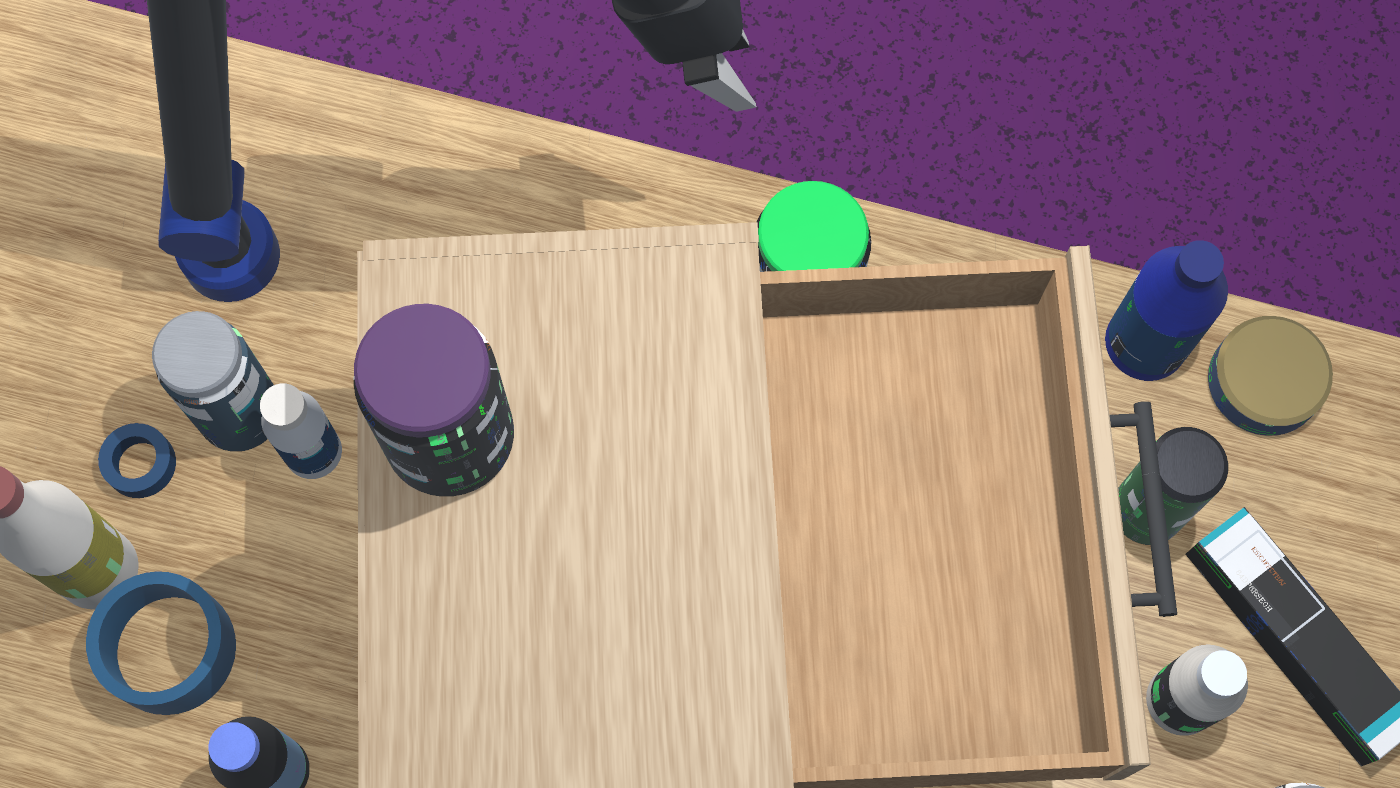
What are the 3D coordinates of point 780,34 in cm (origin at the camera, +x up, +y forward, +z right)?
(44.5, 246.7, 10.0)

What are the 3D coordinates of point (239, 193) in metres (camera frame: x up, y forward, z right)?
(0.143, 1.423, -0.328)

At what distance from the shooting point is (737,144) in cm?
242.2

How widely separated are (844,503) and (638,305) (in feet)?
0.611

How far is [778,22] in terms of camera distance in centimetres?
247.2

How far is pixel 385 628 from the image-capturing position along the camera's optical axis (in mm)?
1137

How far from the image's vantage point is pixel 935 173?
7.916 ft

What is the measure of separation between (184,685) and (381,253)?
37.0 centimetres

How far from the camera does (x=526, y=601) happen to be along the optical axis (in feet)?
3.749

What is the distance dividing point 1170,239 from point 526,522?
142.4 centimetres

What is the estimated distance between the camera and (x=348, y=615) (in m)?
1.439

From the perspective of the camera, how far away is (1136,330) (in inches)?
56.08

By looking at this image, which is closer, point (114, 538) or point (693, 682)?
point (693, 682)

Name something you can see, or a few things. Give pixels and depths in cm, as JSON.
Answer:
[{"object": "bottle", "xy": [1167, 310], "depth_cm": 137.6}, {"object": "jar", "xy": [434, 399], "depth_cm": 103.9}]

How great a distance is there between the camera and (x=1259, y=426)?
4.795ft

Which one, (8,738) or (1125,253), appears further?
(1125,253)

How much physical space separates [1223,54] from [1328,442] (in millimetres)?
1096

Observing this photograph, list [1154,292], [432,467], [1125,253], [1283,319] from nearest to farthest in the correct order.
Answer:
[432,467], [1154,292], [1283,319], [1125,253]
